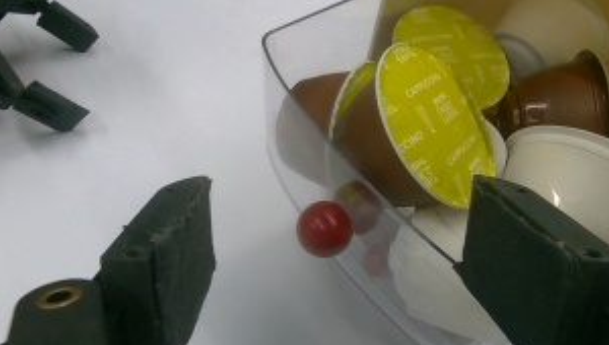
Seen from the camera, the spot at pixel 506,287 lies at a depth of 0.083 m.
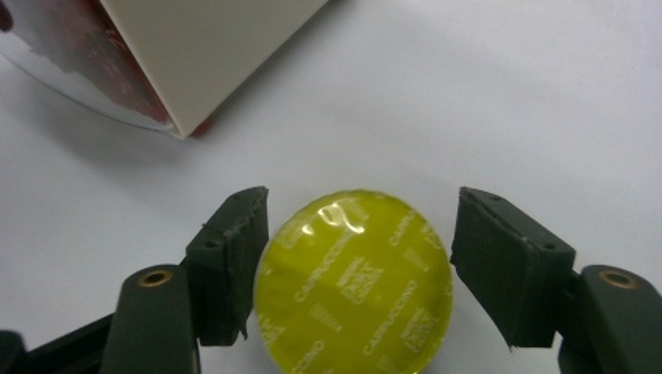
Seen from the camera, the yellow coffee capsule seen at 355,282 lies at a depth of 0.073 m.
